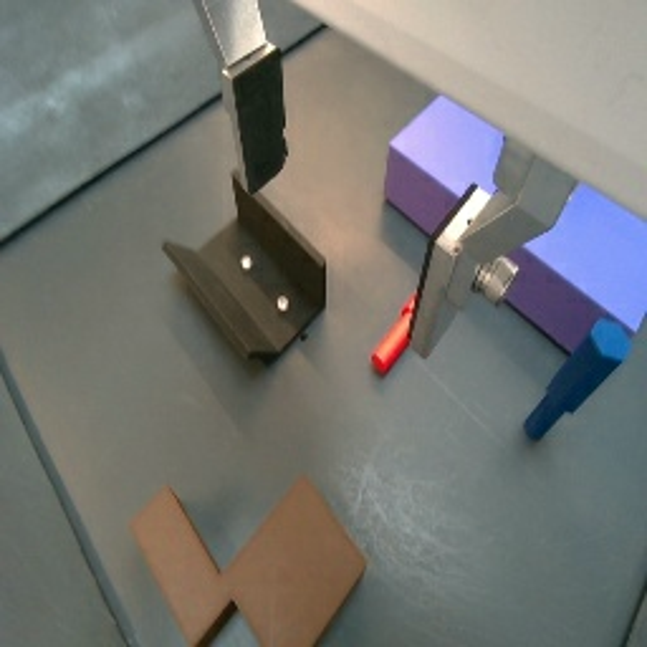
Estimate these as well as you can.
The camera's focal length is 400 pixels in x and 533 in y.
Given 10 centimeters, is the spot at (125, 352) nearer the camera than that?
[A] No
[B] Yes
A

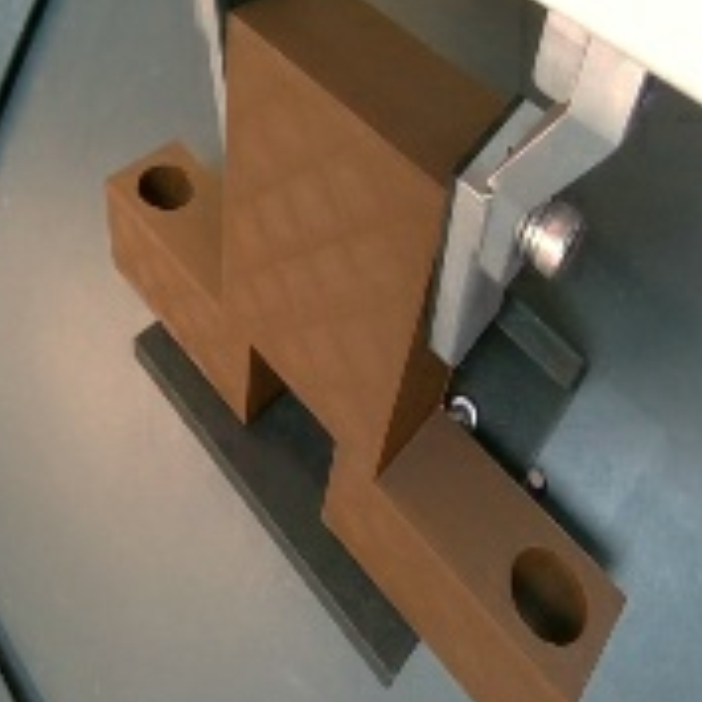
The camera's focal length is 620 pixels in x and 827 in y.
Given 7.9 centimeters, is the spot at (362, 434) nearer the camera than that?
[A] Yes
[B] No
B

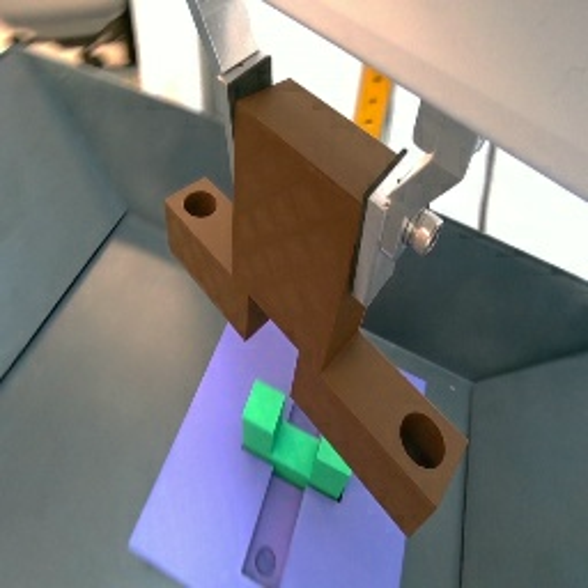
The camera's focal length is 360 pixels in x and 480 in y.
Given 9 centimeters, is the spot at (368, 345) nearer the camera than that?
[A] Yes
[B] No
B

